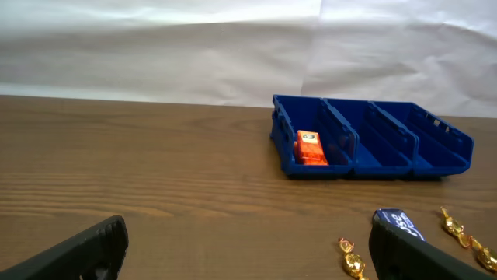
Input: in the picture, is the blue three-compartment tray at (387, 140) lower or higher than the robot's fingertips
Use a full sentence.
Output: The blue three-compartment tray at (387, 140) is higher in the picture.
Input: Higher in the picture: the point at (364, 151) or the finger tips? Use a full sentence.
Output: In the picture, the point at (364, 151) appears higher than the finger tips.
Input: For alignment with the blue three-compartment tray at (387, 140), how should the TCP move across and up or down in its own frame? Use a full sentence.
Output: Move the gripper 0.231 m to the right and 0.121 m down.
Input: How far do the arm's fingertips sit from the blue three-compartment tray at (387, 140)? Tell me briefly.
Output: That's about 0.426 m.
